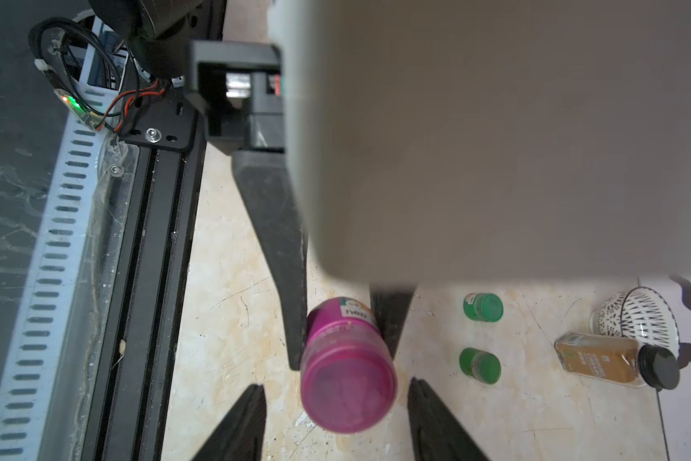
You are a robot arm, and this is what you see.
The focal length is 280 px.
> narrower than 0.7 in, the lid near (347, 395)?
no
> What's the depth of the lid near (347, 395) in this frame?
9.4 cm
